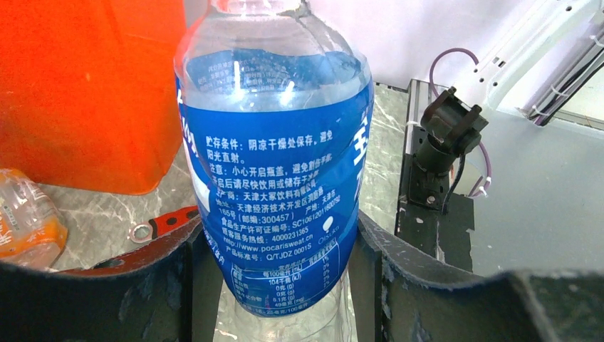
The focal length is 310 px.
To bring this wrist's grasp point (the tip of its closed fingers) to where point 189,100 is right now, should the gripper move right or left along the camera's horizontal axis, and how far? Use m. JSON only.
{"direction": "left", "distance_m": 0.018}

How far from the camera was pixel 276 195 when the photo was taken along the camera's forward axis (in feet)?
0.238

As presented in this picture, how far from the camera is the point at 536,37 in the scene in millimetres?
389

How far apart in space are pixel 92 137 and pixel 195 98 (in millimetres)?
379

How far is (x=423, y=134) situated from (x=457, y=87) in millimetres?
171

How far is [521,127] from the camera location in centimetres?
68.4

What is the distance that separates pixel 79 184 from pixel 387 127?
0.551 metres

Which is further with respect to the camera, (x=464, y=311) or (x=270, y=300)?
(x=270, y=300)

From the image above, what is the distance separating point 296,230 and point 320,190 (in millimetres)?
12

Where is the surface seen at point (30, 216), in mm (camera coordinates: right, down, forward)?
(-339, 55, 381)

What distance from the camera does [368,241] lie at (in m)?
0.097

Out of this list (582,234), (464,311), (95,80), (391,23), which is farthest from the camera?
(391,23)

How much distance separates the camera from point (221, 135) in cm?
6.5

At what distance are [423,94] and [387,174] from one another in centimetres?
29.1

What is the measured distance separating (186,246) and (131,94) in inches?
12.69

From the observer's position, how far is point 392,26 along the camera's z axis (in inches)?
26.71

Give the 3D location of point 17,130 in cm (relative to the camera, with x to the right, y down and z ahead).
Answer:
(-34.4, -5.2, 36.8)

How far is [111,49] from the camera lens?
29.7cm

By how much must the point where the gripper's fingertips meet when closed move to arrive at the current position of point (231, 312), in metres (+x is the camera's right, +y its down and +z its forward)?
(-0.079, 0.154, 0.227)

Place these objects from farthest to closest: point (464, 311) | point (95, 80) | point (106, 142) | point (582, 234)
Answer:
point (582, 234), point (106, 142), point (95, 80), point (464, 311)

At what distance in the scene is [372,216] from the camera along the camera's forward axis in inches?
19.28

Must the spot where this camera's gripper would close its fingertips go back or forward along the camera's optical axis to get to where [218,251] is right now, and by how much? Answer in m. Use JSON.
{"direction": "back", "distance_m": 0.061}

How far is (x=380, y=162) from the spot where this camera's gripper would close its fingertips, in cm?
44.7

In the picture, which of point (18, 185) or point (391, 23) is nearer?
point (18, 185)

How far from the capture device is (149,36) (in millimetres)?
363

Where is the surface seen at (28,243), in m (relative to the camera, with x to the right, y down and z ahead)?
(-0.320, 0.082, 0.356)

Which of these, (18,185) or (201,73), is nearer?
(201,73)
